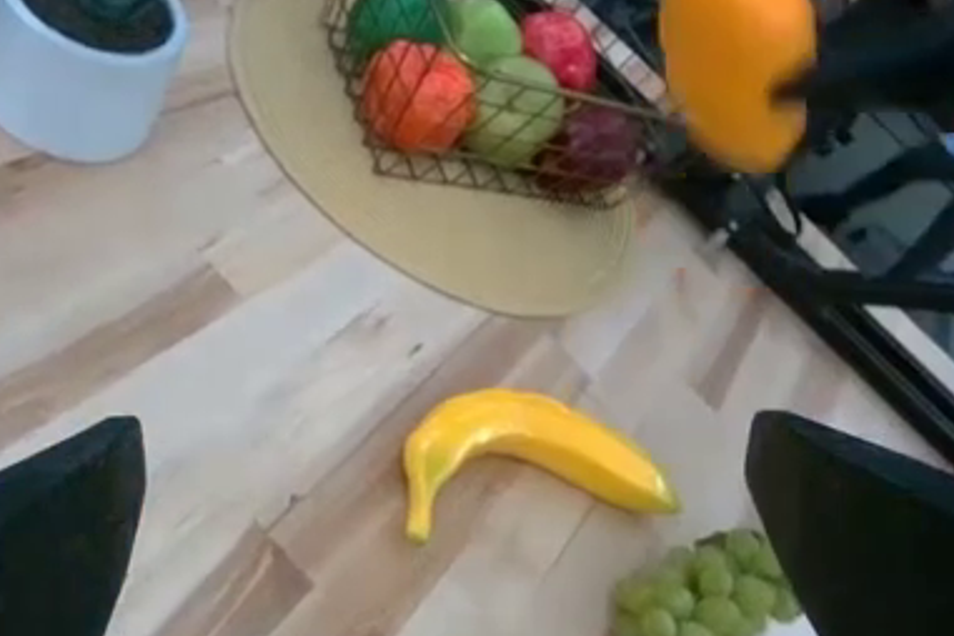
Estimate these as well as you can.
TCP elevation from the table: 256 mm
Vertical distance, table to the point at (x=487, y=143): 28 mm
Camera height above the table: 338 mm
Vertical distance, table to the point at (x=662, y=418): 0 mm
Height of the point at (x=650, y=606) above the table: 30 mm
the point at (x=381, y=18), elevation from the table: 50 mm
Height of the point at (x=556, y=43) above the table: 75 mm
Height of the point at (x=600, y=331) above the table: 0 mm
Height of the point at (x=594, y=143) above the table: 57 mm
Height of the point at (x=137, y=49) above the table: 67 mm
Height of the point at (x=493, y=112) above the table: 53 mm
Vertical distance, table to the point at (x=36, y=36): 67 mm
